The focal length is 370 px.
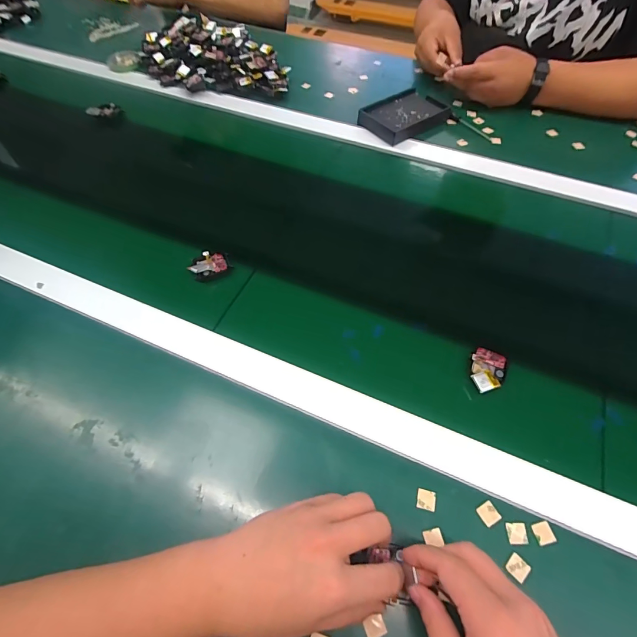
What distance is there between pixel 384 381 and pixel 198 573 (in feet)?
0.818

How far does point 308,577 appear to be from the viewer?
234 millimetres

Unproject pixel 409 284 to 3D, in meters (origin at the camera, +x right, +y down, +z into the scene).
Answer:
(0.238, -0.088, 0.962)

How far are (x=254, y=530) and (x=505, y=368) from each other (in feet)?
0.949

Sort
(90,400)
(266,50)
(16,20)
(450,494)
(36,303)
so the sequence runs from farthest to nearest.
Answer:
(16,20) → (266,50) → (36,303) → (90,400) → (450,494)

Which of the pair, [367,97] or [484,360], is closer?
[484,360]

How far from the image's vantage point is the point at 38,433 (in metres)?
0.361

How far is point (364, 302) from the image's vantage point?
1.020 meters

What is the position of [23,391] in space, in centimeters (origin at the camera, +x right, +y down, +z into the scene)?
(-30.5, 7.6, 38.0)

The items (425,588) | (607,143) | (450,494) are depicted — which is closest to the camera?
(425,588)

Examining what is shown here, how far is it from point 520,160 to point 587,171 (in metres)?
0.100

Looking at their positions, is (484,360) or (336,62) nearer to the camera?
(484,360)

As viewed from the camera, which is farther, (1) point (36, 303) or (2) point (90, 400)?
(1) point (36, 303)

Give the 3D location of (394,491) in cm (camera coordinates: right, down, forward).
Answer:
(6.8, 15.6, 33.1)

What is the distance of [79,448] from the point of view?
352 millimetres

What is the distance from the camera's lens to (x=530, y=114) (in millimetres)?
657

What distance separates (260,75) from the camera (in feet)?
2.243

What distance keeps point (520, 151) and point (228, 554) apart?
678 mm

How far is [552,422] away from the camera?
0.361 m

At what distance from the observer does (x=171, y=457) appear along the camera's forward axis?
0.354m

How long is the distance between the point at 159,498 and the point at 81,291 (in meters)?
0.317

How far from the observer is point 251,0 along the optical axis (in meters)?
0.882

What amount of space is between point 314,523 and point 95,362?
295mm
